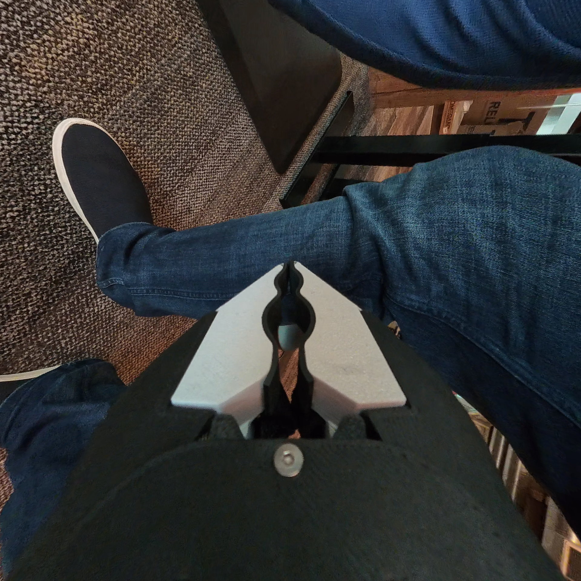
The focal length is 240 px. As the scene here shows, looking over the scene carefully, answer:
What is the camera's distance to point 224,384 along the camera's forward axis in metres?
0.068

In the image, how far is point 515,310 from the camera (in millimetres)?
178

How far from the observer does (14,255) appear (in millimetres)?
348

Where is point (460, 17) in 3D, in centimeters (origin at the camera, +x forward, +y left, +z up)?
(19.6, -13.7, 22.0)

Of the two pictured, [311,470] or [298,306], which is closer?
[311,470]

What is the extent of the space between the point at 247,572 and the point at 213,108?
26.72 inches

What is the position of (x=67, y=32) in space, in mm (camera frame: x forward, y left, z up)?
(330, 302, 349)

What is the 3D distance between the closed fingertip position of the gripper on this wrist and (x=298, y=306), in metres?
0.052

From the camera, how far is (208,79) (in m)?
0.503

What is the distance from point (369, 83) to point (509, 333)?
132.1 centimetres

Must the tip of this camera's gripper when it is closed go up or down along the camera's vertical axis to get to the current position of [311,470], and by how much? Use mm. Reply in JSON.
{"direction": "down", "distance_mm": 51}

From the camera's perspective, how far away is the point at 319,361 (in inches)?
2.94

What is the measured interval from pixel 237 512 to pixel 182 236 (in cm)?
32.3

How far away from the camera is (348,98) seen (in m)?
0.937

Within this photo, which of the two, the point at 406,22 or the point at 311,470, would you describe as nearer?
the point at 311,470

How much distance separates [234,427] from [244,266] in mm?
202

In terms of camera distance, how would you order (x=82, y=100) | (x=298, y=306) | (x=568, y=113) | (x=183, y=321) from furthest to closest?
(x=568, y=113) > (x=183, y=321) > (x=82, y=100) > (x=298, y=306)

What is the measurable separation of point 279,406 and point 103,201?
1.451 ft

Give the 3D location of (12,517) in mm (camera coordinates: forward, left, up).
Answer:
(267, 305, -249)

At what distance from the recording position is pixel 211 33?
47.7cm

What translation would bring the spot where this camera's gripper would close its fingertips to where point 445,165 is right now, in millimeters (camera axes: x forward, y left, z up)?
(67, -138, 96)

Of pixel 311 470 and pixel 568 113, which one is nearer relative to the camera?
pixel 311 470

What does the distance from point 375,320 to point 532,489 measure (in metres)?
5.105

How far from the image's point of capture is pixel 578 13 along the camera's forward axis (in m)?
0.168

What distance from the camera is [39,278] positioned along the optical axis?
0.376 metres

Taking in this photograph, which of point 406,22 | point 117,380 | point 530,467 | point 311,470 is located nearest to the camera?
point 311,470

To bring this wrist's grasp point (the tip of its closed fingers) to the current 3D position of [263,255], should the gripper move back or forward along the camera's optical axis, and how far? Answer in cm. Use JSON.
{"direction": "forward", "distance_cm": 8.8}
